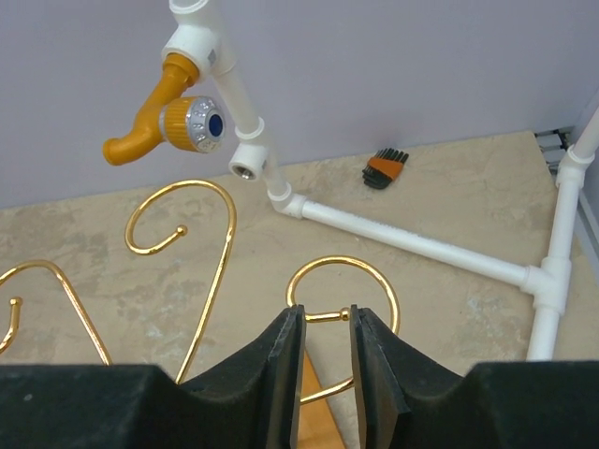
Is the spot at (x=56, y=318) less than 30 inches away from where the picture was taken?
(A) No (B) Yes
(B)
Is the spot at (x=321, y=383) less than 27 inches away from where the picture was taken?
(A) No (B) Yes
(B)
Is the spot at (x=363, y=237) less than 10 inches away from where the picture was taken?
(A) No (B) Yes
(A)
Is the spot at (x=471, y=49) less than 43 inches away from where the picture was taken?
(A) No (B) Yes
(B)
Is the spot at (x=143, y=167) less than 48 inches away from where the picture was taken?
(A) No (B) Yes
(B)
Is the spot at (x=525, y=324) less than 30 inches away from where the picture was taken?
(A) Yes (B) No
(A)
